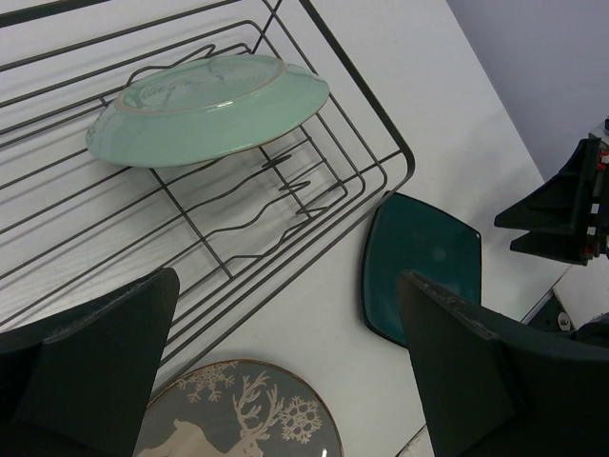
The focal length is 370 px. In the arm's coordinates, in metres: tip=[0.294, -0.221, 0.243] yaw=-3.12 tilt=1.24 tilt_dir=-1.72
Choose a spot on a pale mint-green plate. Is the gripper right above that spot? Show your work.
Pale mint-green plate: at (204, 109)
Going straight down, the gripper lands at: (187, 320)
Gap right in the image ~ -0.027 m (as if seen from straight overhead; perspective puts the point's pixel right of the landing spot)
Gap up in the image ~ 0.119 m
Image right, in the arm's axes = (cos(yaw), sin(yaw)) = (cos(-3.12), sin(-3.12)) = (-1.000, -0.022)
Image up, in the arm's axes = (-sin(yaw), cos(yaw)) = (0.022, -1.000)
Move = gap right * image right + gap up * image up = -0.027 * (-1.000, -0.022) + 0.119 * (0.022, -1.000) = (0.030, -0.118) m
New position = tip + move = (0.294, -0.221) + (0.030, -0.118) = (0.324, -0.339) m
Length of the move = sqrt(0.030**2 + (-0.118)**2) = 0.122 m
Lined up (within 0.02 m)? 0.122 >= 0.02, so no
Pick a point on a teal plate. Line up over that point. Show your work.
Teal plate: at (413, 235)
Going straight down, the gripper lands at: (187, 320)
Gap right in the image ~ 0.256 m
Gap up in the image ~ 0.109 m
Image right, in the arm's axes = (cos(yaw), sin(yaw)) = (cos(-3.12), sin(-3.12)) = (-1.000, -0.022)
Image up, in the arm's axes = (-sin(yaw), cos(yaw)) = (0.022, -1.000)
Move = gap right * image right + gap up * image up = 0.256 * (-1.000, -0.022) + 0.109 * (0.022, -1.000) = (-0.254, -0.115) m
New position = tip + move = (0.294, -0.221) + (-0.254, -0.115) = (0.040, -0.336) m
Length of the move = sqrt((-0.254)**2 + (-0.115)**2) = 0.279 m
Lined up to begin with (within 0.02 m)? 0.279 >= 0.02, so no
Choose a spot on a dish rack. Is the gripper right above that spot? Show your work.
Dish rack: at (242, 221)
Going straight down, the gripper lands at: (187, 320)
Gap right in the image ~ 0.045 m
Gap up in the image ~ 0.102 m
Image right, in the arm's axes = (cos(yaw), sin(yaw)) = (cos(-3.12), sin(-3.12)) = (-1.000, -0.022)
Image up, in the arm's axes = (-sin(yaw), cos(yaw)) = (0.022, -1.000)
Move = gap right * image right + gap up * image up = 0.045 * (-1.000, -0.022) + 0.102 * (0.022, -1.000) = (-0.043, -0.103) m
New position = tip + move = (0.294, -0.221) + (-0.043, -0.103) = (0.251, -0.324) m
Length of the move = sqrt((-0.043)**2 + (-0.103)**2) = 0.112 m
Lined up (within 0.02 m)? 0.112 >= 0.02, so no
